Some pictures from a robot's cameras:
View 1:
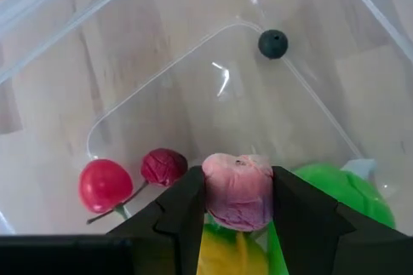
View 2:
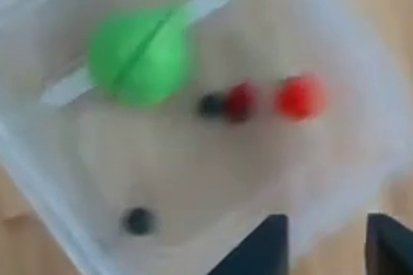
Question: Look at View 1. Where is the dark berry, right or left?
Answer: right

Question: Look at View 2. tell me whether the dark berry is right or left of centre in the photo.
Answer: left

